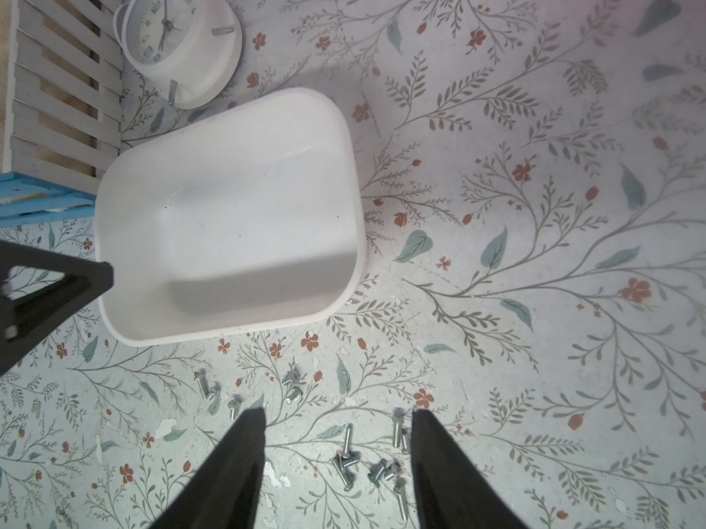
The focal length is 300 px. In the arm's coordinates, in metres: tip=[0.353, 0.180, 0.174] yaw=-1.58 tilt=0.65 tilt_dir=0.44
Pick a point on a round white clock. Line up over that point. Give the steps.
Round white clock: at (178, 39)
Going straight down, the gripper lands at: (397, 347)
Error right in the image ≈ -0.196 m
Error up in the image ≈ 0.265 m
Image right, in the arm's axes = (cos(yaw), sin(yaw)) = (cos(-1.58), sin(-1.58)) = (-0.009, -1.000)
Image up, in the arm's axes = (-sin(yaw), cos(yaw)) = (1.000, -0.009)
Move = error right × image right + error up × image up = -0.196 × (-0.009, -1.000) + 0.265 × (1.000, -0.009) = (0.267, 0.194) m
Goal = tip + move = (0.353, 0.180) + (0.267, 0.194) = (0.620, 0.374) m
Distance to move = √(0.267² + 0.194²) = 0.330 m
Lined up before moving (within 0.02 m)? 0.330 ≥ 0.02, so no
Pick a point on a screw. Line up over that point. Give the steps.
Screw: at (346, 478)
Going straight down, the gripper lands at: (397, 347)
Error right in the image ≈ -0.043 m
Error up in the image ≈ -0.102 m
Image right, in the arm's axes = (cos(yaw), sin(yaw)) = (cos(-1.58), sin(-1.58)) = (-0.009, -1.000)
Image up, in the arm's axes = (-sin(yaw), cos(yaw)) = (1.000, -0.009)
Move = error right × image right + error up × image up = -0.043 × (-0.009, -1.000) + (-0.102) × (1.000, -0.009) = (-0.102, 0.044) m
Goal = tip + move = (0.353, 0.180) + (-0.102, 0.044) = (0.251, 0.224) m
Distance to move = √((-0.102)² + 0.044²) = 0.111 m
Lined up before moving (within 0.02 m)? 0.111 ≥ 0.02, so no
